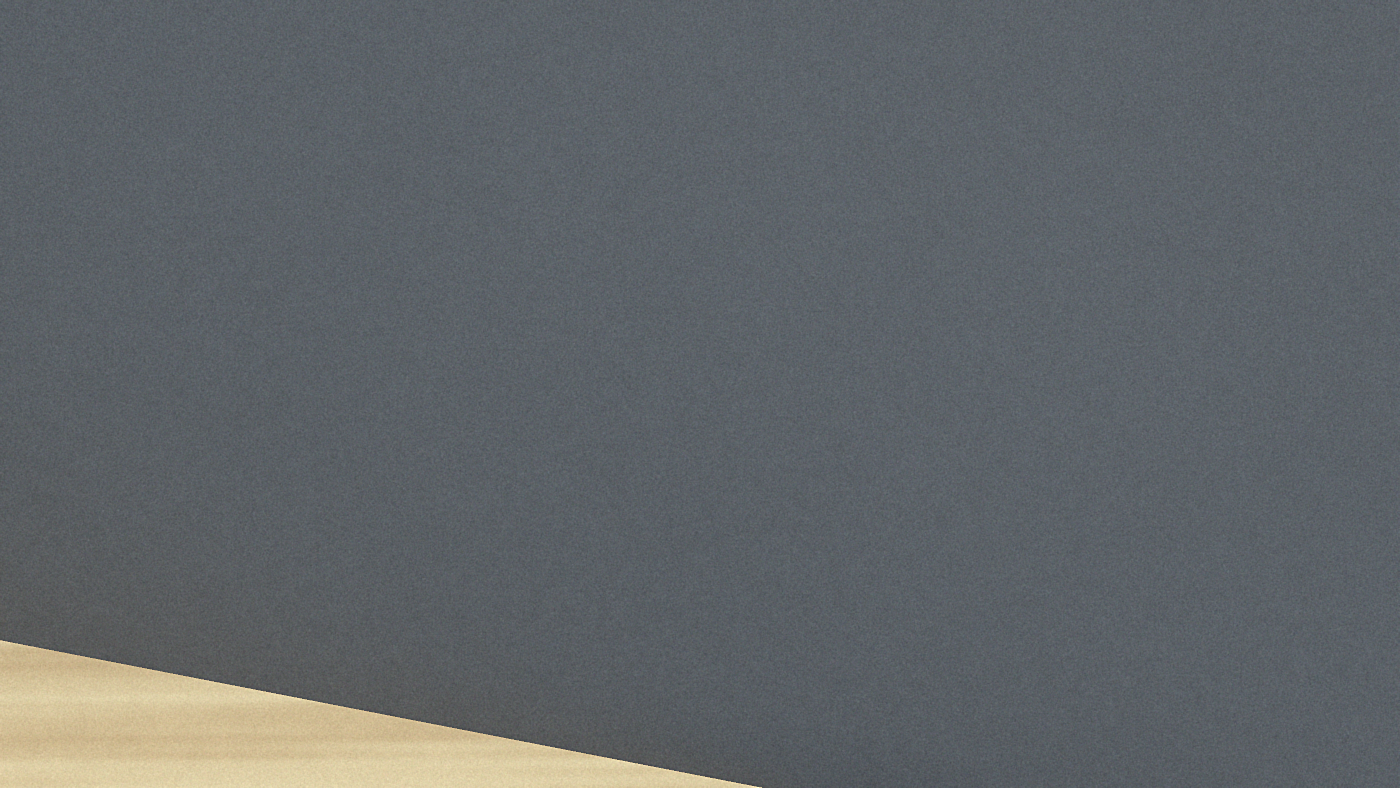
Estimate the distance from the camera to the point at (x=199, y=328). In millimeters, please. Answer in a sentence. Relative to the camera, the point at (x=199, y=328) sits at a depth of 305 mm.
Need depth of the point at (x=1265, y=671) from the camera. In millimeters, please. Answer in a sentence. The distance between the lens and the point at (x=1265, y=671) is 287 mm.
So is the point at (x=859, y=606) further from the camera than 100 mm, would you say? yes
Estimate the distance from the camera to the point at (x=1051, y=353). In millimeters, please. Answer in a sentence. Seen from the camera, the point at (x=1051, y=353) lies at a depth of 272 mm.
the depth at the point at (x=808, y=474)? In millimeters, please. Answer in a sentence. The camera is separated from the point at (x=808, y=474) by 291 mm.
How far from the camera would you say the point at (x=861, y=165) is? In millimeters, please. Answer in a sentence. The estimated depth of the point at (x=861, y=165) from the camera is 266 mm.
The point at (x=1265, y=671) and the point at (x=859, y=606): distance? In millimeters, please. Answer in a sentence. The point at (x=859, y=606) lies at a distance from the point at (x=1265, y=671) of about 48 mm.
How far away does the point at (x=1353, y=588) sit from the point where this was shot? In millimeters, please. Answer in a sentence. The point at (x=1353, y=588) appears at a camera distance of 278 mm.
